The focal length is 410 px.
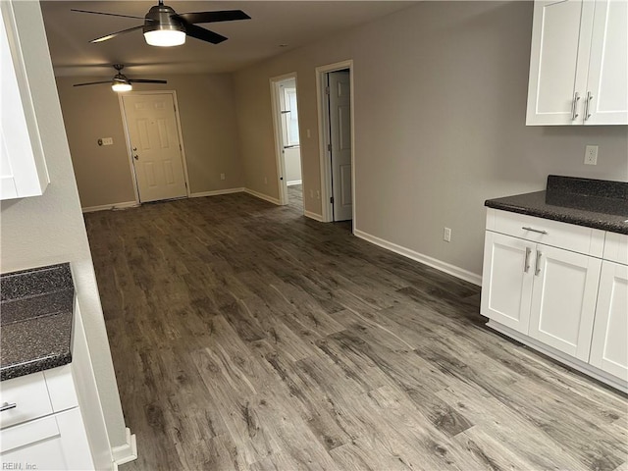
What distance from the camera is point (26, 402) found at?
110 centimetres

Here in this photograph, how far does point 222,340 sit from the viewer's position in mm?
2814

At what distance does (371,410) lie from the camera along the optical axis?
2064 mm

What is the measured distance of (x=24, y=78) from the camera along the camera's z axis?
4.10 feet

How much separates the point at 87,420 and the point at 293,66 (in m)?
5.32

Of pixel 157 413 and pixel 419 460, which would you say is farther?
pixel 157 413

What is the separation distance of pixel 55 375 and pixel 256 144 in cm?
689

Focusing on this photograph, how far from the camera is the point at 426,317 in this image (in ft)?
9.73

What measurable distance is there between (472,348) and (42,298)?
2.30 metres

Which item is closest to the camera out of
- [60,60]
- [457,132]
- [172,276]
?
[457,132]

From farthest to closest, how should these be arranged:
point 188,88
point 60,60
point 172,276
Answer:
1. point 188,88
2. point 60,60
3. point 172,276

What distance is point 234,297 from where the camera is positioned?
3475 millimetres

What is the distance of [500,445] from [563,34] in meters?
2.15

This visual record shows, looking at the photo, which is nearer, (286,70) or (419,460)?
(419,460)

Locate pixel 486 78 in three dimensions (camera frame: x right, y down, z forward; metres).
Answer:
(1.31, -1.20, 3.09)

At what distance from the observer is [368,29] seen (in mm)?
4180

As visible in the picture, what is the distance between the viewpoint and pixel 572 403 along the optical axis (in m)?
2.04

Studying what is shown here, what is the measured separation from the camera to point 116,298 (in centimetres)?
357

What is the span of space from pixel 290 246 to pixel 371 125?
164 centimetres

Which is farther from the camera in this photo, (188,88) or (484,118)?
(188,88)

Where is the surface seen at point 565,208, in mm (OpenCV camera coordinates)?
(1405, -151, 2268)

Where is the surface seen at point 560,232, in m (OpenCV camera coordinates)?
(1.32, -0.02, 2.18)

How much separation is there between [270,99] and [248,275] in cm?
381
